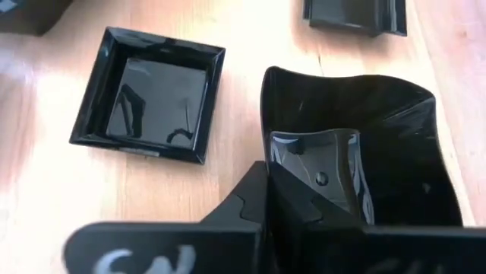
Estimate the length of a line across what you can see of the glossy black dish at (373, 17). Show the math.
Actual span ≈ 6.4 cm
Edge pixels: (304, 18), (405, 18)
Apparent span = 405 − 304 = 101 px
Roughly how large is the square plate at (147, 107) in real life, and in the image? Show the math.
Actual span ≈ 6.1 cm
Edge pixels: (88, 84), (213, 108)
Apparent span = √((213 − 88)² + (108 − 84)²) = 127 px
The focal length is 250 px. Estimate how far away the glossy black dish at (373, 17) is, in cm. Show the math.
Distance = focal length × actual span ÷ apparent span = 250 × 6.4 ÷ 101 = 15.8 cm
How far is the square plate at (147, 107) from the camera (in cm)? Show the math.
Distance = focal length × actual span ÷ apparent span = 250 × 6.1 ÷ 127 = 12.0 cm
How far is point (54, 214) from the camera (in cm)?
11.9
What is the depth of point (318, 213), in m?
0.064
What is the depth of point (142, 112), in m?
0.128
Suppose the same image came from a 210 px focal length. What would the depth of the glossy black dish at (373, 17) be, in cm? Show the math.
Distance = focal length × actual span ÷ apparent span = 210 × 6.4 ÷ 101 = 13.3 cm
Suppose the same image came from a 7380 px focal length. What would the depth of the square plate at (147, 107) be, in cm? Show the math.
Distance = focal length × actual span ÷ apparent span = 7380 × 6.1 ÷ 127 = 354.5 cm
